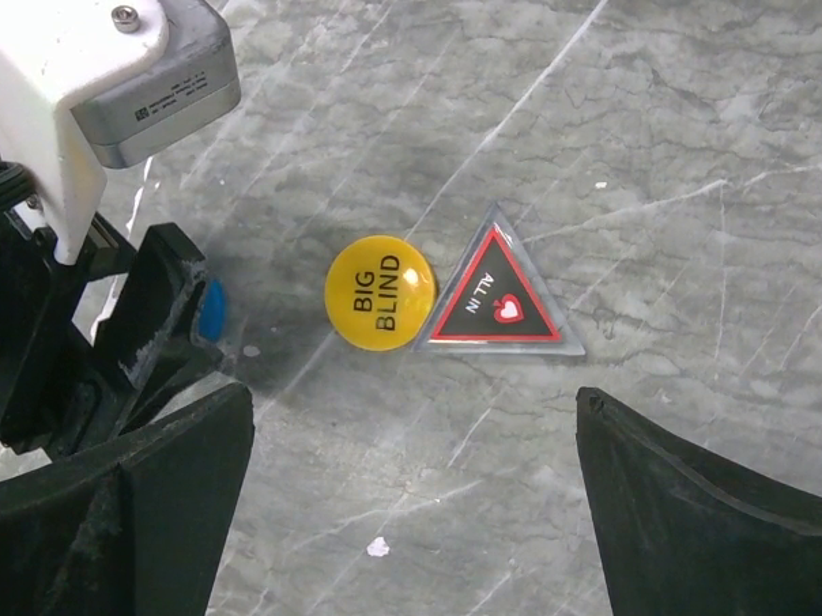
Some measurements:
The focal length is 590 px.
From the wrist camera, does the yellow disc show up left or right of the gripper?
left
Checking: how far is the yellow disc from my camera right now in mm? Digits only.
255
